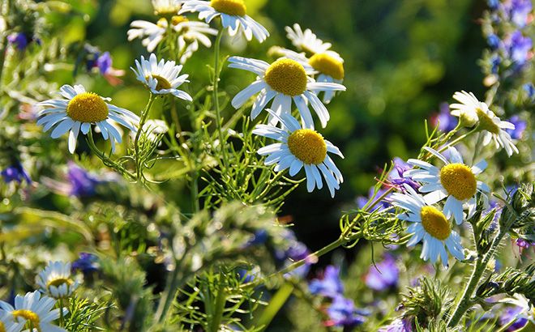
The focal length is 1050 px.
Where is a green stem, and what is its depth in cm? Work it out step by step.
Pixel: (216, 96)
Opposite edges: (218, 31), (224, 166)
Span in pixels = sqrt((224 - 218)^2 + (166 - 31)^2) = 135 px
True span ≈ 4.8 cm
Depth = focal length * true span / span in pixels = 1050 * 4.8 / 135 = 37.3 cm
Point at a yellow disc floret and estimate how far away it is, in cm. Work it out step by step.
Pixel: (87, 108)
Opposite edges: (66, 107), (107, 109)
Span in pixels = sqrt((107 - 66)^2 + (109 - 107)^2) = 41 px
True span ≈ 1.4 cm
Depth = focal length * true span / span in pixels = 1050 * 1.4 / 41 = 35.9 cm
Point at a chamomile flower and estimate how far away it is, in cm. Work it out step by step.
Pixel: (283, 89)
Opposite edges: (228, 66), (326, 108)
Span in pixels = sqrt((326 - 228)^2 + (108 - 66)^2) = 107 px
True span ≈ 3.8 cm
Depth = focal length * true span / span in pixels = 1050 * 3.8 / 107 = 37.3 cm
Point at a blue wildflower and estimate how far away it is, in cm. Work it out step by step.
Pixel: (344, 313)
Opposite edges: (327, 310), (365, 317)
Span in pixels = sqrt((365 - 327)^2 + (317 - 310)^2) = 39 px
True span ≈ 1.7 cm
Depth = focal length * true span / span in pixels = 1050 * 1.7 / 39 = 45.8 cm
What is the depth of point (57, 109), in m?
0.356
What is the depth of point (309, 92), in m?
0.380
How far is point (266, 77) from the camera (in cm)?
38.0
